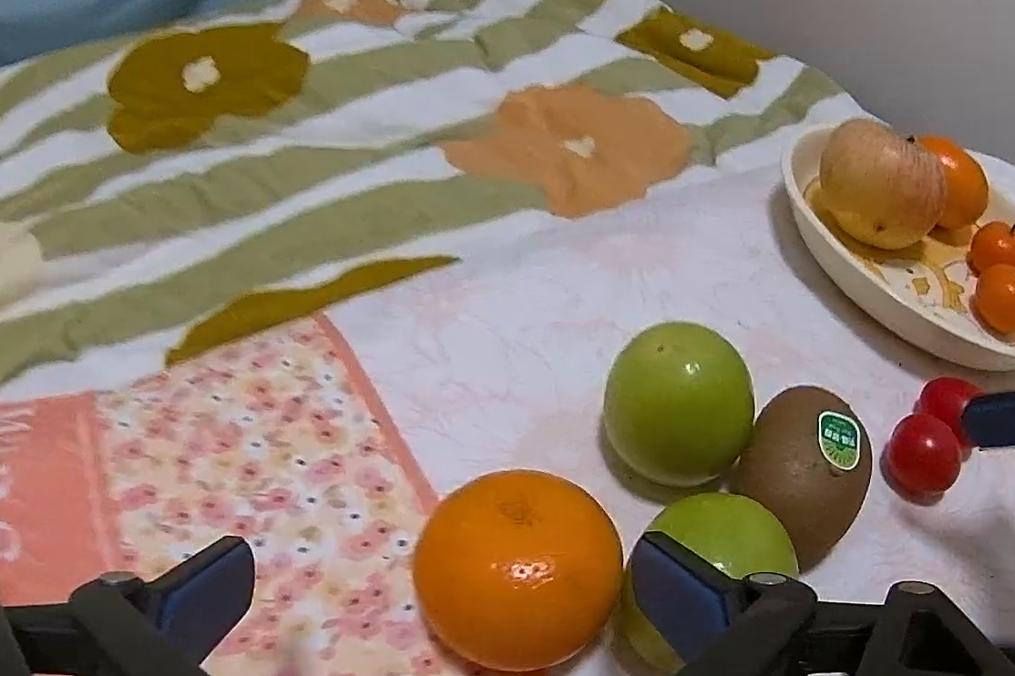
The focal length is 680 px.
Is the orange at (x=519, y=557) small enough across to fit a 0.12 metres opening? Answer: Yes.
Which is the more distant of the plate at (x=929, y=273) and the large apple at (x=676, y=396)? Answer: The plate.
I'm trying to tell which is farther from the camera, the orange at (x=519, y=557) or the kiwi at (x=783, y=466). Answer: The kiwi.
